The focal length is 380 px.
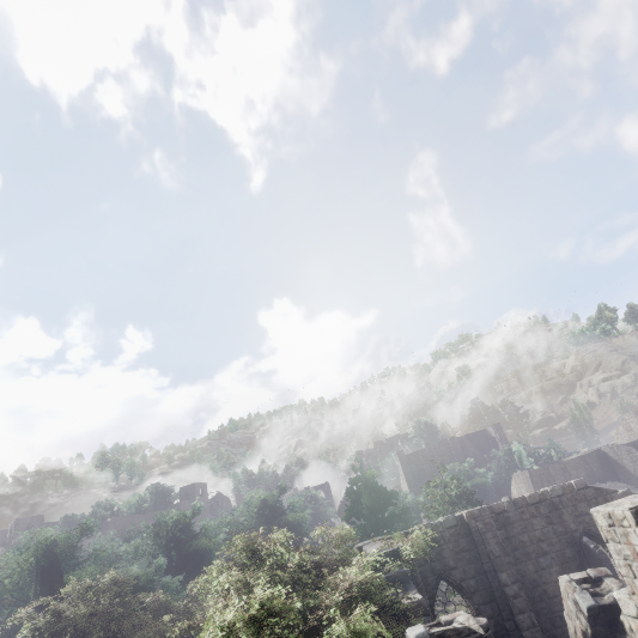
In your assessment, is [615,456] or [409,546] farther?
[615,456]

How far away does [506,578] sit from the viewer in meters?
15.0

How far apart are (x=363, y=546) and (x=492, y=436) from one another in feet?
214

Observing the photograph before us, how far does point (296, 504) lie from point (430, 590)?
33485 mm

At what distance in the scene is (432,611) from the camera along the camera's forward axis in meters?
15.1

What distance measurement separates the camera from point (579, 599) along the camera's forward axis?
939 centimetres

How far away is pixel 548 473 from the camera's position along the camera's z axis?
137 feet

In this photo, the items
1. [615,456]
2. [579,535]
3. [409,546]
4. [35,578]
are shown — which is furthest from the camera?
[615,456]

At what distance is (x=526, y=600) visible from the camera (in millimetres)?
14542

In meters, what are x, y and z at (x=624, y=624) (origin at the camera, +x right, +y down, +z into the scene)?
(7.28, 7.29, 8.71)

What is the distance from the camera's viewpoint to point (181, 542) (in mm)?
40442

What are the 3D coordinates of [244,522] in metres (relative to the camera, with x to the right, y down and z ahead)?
(-8.46, 23.84, 44.57)

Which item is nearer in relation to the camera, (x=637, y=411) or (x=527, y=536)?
(x=527, y=536)

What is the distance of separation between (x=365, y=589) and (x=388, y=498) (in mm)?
24924

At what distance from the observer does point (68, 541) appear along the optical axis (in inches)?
1246

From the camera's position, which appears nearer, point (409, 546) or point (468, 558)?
point (409, 546)

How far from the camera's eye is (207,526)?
40693mm

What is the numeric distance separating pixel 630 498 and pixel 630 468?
42983mm

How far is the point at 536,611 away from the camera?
48.9 ft

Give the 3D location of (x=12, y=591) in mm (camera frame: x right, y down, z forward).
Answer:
(-22373, 20168, 28836)

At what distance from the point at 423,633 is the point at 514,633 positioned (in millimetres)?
11745

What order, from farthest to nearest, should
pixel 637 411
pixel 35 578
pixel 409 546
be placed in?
pixel 637 411 > pixel 35 578 > pixel 409 546

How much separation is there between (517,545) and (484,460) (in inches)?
2076
